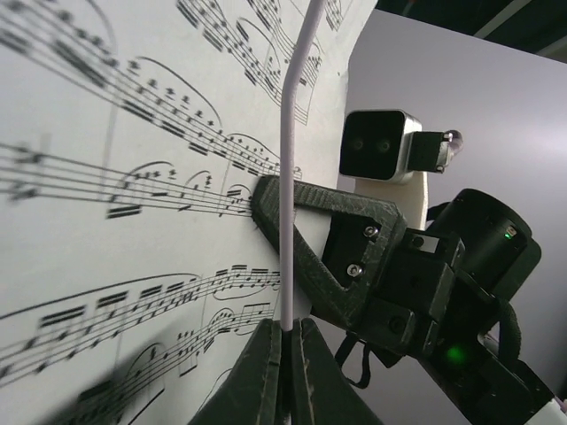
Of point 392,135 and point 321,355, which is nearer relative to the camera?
point 321,355

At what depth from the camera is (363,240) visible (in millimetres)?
164

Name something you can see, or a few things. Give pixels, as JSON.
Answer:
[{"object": "sheet", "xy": [133, 177]}, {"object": "thin white rod", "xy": [291, 168]}]

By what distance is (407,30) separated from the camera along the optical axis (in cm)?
57.6

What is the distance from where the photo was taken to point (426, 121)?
0.595 metres

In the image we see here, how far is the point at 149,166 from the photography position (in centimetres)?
8.7

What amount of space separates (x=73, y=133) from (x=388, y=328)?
141 mm

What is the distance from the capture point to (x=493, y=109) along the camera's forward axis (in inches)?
22.76

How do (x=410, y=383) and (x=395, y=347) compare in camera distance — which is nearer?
(x=395, y=347)

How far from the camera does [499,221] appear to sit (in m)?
0.232

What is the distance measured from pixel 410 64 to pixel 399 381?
0.559 metres

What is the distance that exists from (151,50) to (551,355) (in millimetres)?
780

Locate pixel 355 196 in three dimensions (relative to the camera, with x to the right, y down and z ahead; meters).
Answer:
(0.034, -0.008, 0.158)

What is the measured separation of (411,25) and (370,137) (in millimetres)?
486

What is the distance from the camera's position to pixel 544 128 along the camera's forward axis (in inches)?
22.60

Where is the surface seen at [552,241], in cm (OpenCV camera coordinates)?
(46.8, 4.8, 59.1)

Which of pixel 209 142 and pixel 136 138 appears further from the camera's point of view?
pixel 209 142

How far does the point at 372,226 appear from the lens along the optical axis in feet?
0.541
